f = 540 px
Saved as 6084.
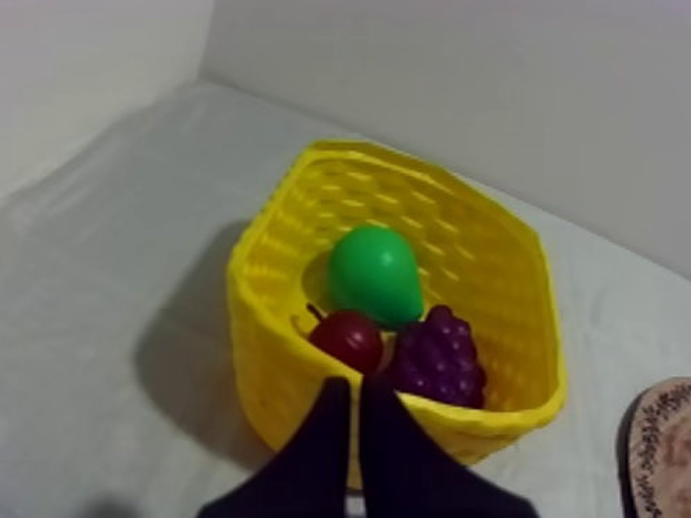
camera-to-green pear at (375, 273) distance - 373 mm
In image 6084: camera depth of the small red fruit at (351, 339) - 323 mm
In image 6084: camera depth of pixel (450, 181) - 396 mm
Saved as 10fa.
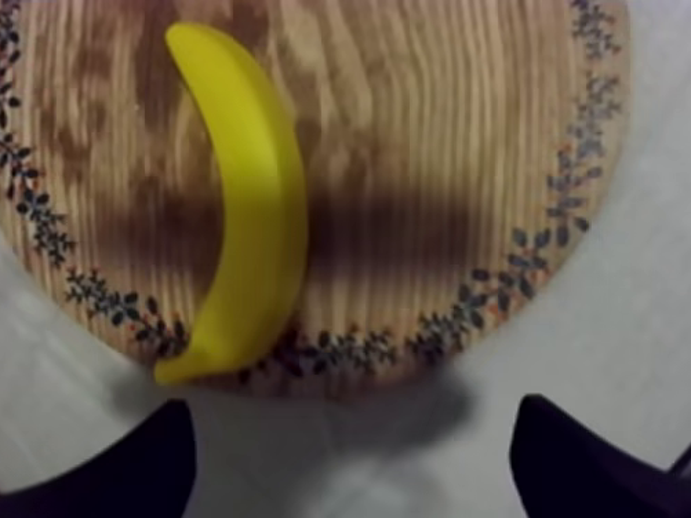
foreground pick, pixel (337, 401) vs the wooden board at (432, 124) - the wooden board at (432, 124)
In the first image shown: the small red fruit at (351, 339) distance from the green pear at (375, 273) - 66 mm
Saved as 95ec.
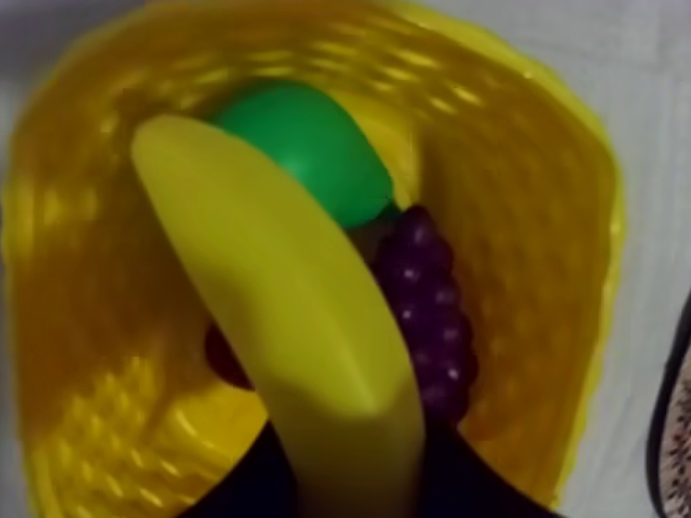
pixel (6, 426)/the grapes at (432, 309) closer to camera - the grapes at (432, 309)
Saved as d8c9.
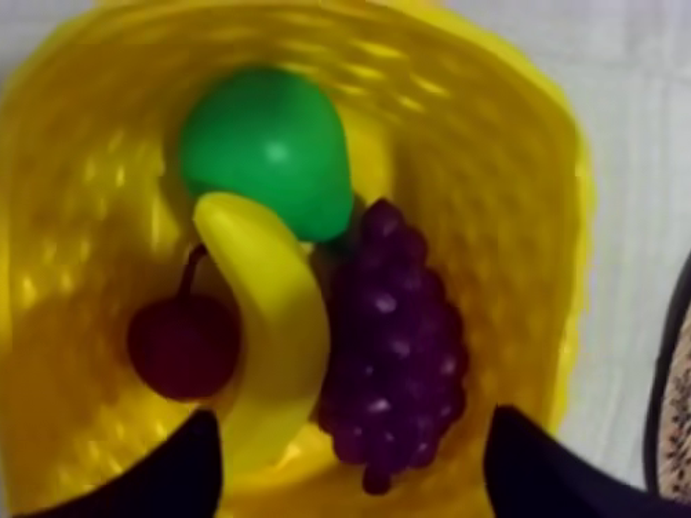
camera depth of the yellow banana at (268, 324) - 194 mm
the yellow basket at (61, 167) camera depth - 173 mm
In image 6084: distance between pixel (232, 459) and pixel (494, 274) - 224 mm
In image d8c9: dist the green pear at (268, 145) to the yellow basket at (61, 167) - 78 mm
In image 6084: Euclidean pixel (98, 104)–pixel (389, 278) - 369 mm
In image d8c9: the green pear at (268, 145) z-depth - 194 mm
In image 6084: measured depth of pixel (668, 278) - 588 mm
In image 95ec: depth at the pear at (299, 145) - 192 mm
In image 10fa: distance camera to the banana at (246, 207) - 207 mm
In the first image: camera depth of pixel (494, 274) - 383 mm
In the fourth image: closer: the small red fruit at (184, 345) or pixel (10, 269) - pixel (10, 269)
